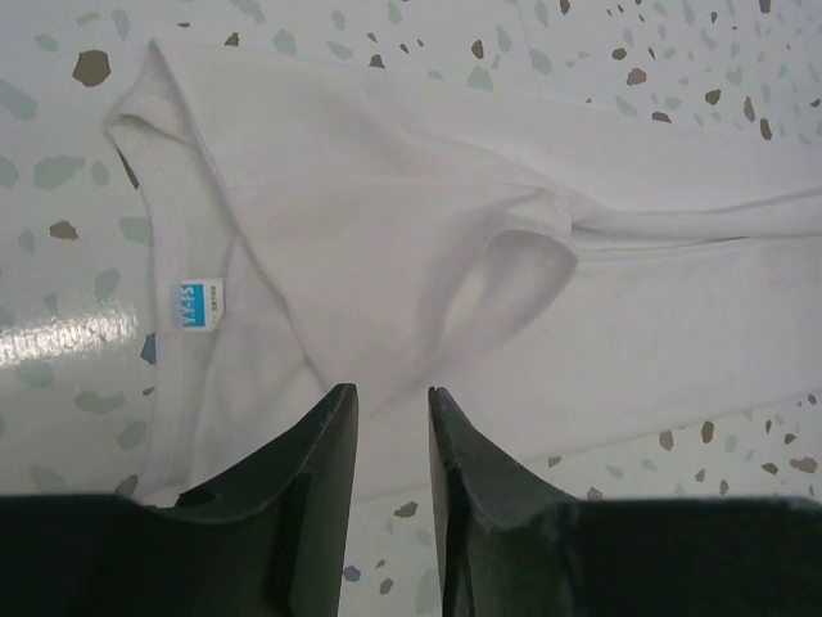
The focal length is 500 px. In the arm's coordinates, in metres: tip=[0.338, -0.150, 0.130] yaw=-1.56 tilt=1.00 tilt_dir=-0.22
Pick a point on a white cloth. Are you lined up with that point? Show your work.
White cloth: at (604, 277)
Where the gripper would land, going straight down: (324, 384)
Gap right in the image ~ 0.184 m
Gap up in the image ~ 0.069 m
Image right, in the arm's axes = (cos(yaw), sin(yaw)) = (cos(-1.56), sin(-1.56)) = (0.011, -1.000)
Image up, in the arm's axes = (-sin(yaw), cos(yaw)) = (1.000, 0.011)
Move = gap right * image right + gap up * image up = 0.184 * (0.011, -1.000) + 0.069 * (1.000, 0.011) = (0.071, -0.183) m
Goal = tip + move = (0.338, -0.150) + (0.071, -0.183) = (0.409, -0.333) m
Distance to move = sqrt(0.071**2 + (-0.183)**2) = 0.196 m
Lined up (within 0.02 m)? 0.196 >= 0.02, so no
